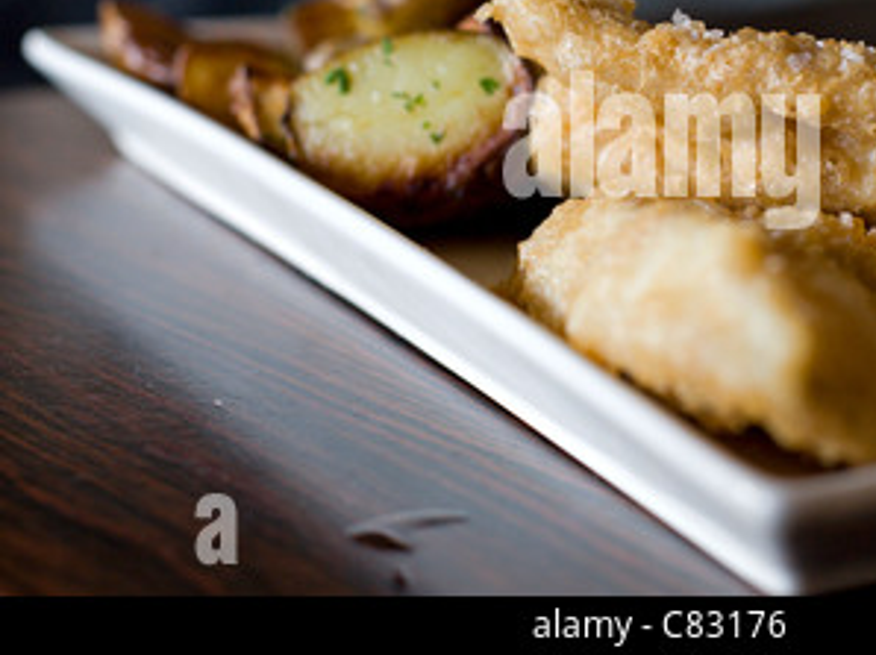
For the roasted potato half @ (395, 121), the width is 0.04 meters.
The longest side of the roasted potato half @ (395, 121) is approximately 0.06 meters.
